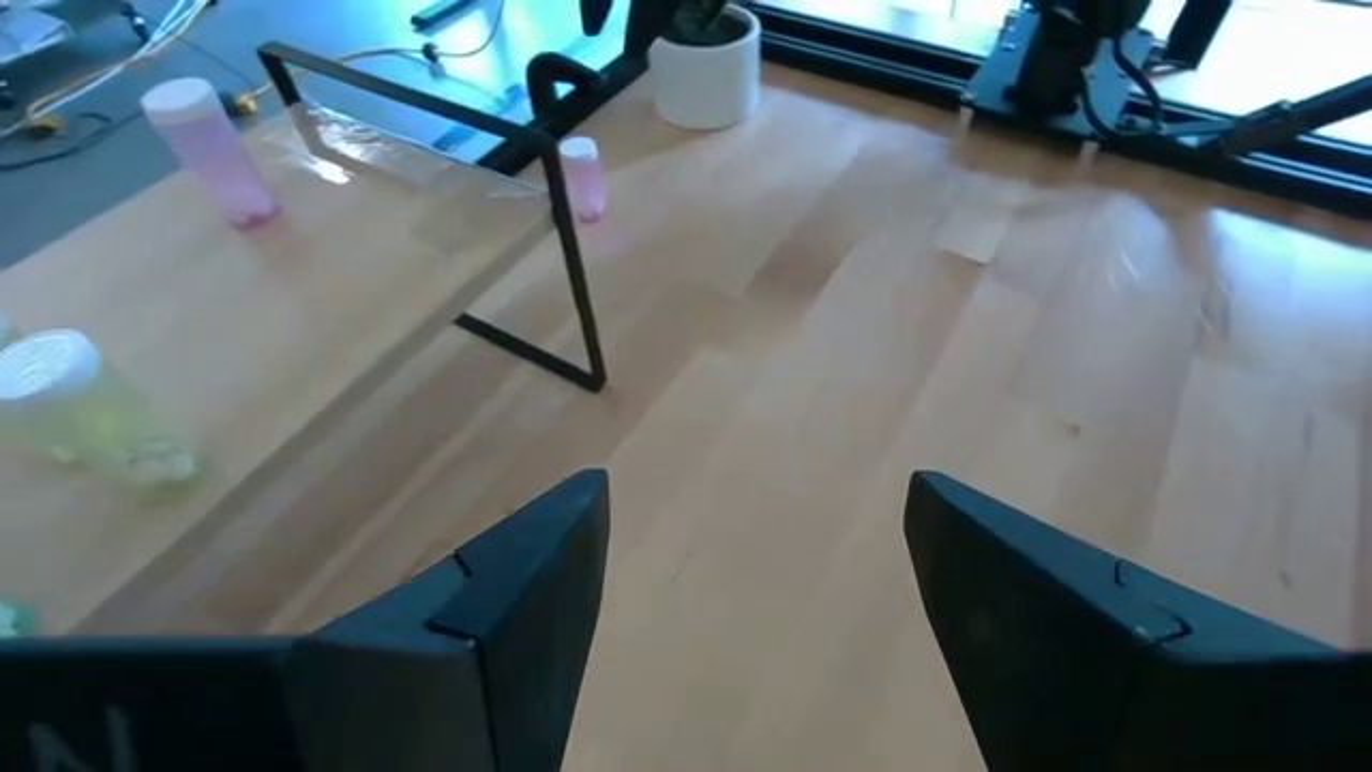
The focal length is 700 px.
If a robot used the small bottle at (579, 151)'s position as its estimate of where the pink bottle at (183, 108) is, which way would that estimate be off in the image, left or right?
right
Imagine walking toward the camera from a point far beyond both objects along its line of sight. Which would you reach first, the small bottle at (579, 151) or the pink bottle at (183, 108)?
the small bottle
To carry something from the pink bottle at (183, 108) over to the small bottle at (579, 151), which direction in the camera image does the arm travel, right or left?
right
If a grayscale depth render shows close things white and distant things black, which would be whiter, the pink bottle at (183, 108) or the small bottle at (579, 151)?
the pink bottle
